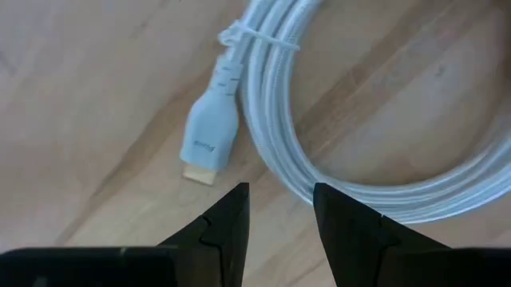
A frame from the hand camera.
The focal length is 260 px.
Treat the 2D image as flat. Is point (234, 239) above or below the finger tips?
below
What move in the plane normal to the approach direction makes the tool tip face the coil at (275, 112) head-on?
left: 0.3 cm, up: 3.3 cm
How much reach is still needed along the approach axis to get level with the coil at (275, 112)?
roughly 0.6 cm
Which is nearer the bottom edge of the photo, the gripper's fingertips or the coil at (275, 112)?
the gripper's fingertips
